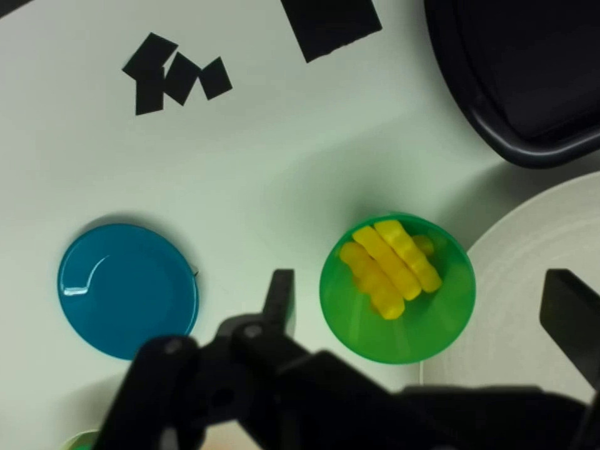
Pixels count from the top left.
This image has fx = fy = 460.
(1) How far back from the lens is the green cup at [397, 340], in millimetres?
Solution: 244mm
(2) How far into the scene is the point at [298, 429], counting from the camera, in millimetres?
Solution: 96mm
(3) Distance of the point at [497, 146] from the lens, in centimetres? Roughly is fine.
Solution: 25cm
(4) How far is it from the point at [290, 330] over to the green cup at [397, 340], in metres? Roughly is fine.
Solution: 0.13m
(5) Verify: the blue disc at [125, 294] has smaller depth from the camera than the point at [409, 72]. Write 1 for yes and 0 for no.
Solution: 0
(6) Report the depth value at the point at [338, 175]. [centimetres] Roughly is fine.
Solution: 29cm
